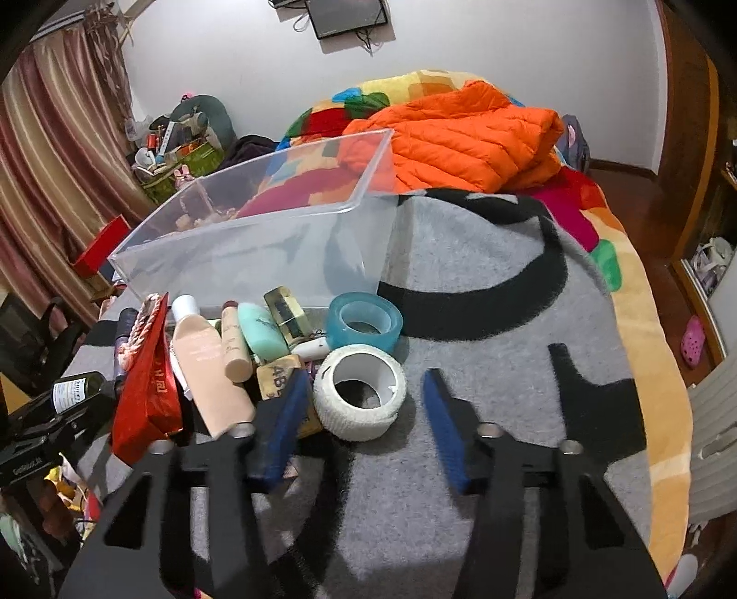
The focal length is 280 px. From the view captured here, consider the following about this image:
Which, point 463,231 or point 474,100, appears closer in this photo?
point 463,231

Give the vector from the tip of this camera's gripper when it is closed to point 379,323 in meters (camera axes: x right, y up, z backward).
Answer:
(0.008, 0.027, -0.026)

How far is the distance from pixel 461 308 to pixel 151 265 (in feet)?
0.79

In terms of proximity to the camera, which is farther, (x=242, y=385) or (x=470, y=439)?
(x=242, y=385)

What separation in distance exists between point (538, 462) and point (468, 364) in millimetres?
78

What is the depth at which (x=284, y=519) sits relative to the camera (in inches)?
3.75

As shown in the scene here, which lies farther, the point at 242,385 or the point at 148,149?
the point at 148,149

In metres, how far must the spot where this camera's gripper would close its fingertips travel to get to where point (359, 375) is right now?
0.005

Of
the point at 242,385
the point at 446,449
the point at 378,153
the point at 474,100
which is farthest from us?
the point at 474,100

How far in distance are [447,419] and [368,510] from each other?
5.6 centimetres

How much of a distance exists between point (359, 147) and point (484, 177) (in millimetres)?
236

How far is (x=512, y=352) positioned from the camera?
13.4 centimetres

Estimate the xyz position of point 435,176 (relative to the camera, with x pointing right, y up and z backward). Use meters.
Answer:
(0.118, 0.207, -0.413)

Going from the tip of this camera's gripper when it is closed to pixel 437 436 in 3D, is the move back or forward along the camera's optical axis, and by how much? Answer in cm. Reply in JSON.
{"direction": "back", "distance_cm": 3.6}

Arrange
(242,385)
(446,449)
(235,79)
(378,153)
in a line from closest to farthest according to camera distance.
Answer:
1. (446,449)
2. (242,385)
3. (378,153)
4. (235,79)

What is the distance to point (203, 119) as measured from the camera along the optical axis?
4.424 ft

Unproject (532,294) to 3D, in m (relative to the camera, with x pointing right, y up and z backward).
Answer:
(0.106, 0.007, -0.155)

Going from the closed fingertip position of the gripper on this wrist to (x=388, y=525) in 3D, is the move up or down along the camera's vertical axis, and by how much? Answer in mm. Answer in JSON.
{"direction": "down", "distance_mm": 53}

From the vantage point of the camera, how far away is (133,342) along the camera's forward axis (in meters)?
0.17

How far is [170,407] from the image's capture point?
124 millimetres

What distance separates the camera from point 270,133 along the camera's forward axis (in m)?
1.57

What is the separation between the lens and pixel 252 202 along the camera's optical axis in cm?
31.0

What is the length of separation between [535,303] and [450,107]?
1.776ft

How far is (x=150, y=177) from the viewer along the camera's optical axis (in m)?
1.39

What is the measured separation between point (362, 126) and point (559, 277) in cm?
55.5

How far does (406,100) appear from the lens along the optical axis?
68.5 cm

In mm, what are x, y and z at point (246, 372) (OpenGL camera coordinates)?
(-59, -34, -135)
